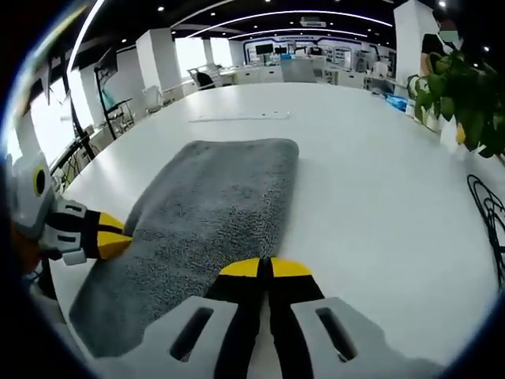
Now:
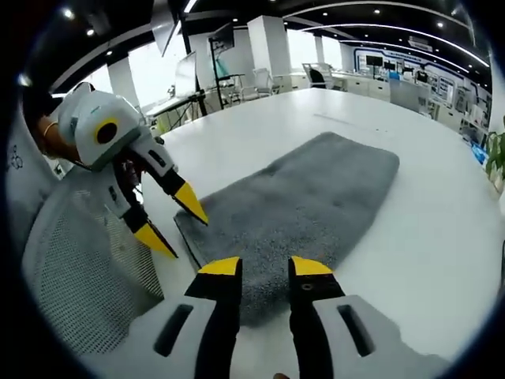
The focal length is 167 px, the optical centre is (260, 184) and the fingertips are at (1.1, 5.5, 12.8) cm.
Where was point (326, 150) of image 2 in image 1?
[191, 167]
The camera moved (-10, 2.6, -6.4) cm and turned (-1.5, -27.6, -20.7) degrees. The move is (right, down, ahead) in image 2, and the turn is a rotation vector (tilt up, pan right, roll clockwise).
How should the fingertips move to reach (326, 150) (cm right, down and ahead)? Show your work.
In image 1: (191, 167)
Lens distortion: too large to triangulate
Estimated depth ≈ 29.4 cm
Right of the camera ≈ 12.5 cm
Down from the camera ≈ -6.5 cm
From the fingertips = (right, down, depth) - fingertips = (12.5, -6.5, 29.4) - (1.1, 5.5, 12.8) = (11.4, -12.0, 16.6) cm
Between the fingers? no
